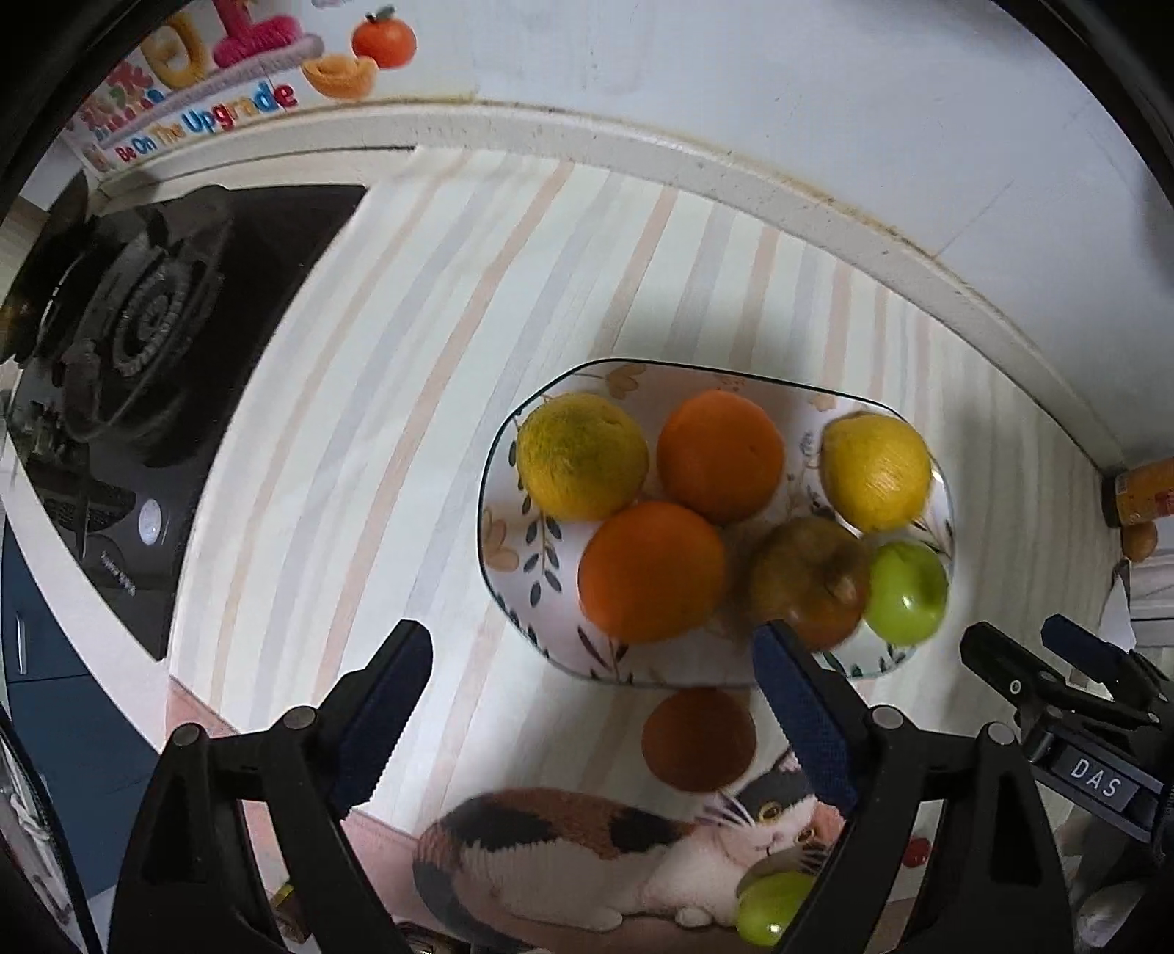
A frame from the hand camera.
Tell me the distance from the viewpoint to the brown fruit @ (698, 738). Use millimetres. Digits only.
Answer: 173
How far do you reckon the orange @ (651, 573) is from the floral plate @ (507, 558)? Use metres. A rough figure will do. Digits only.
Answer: 0.07
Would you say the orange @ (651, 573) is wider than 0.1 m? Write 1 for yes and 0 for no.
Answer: 0
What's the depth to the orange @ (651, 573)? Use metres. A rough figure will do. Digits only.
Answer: 0.17
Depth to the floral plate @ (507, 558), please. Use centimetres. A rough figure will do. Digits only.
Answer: 21
